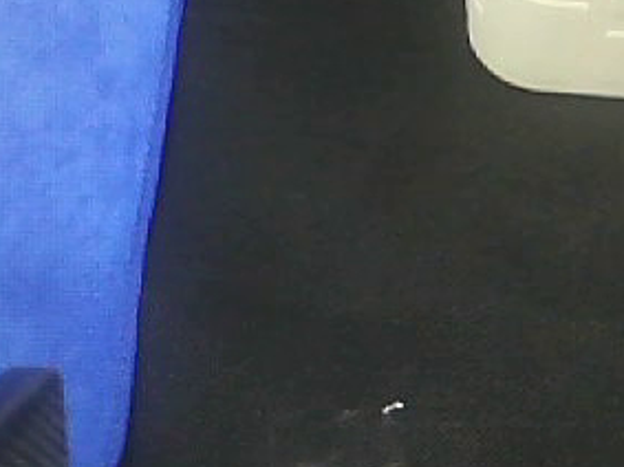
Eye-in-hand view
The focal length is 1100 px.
Input: Looking at this photo, what's the depth of the spot at (294,223)?
Output: 16.8 in
Input: Does the spot at (87,166) appear deeper in the image than the spot at (184,443)? Yes or no?
Output: yes
Input: Using depth, how far is the spot at (184,443) from the spot at (386,417)?
Output: 2.7 in
